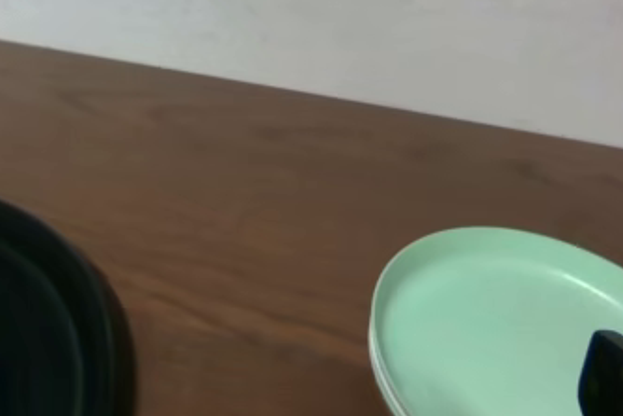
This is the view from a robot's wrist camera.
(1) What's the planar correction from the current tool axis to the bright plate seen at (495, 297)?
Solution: 0.128 meters right, 0.146 meters down
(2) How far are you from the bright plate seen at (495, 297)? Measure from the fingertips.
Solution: 0.292 meters
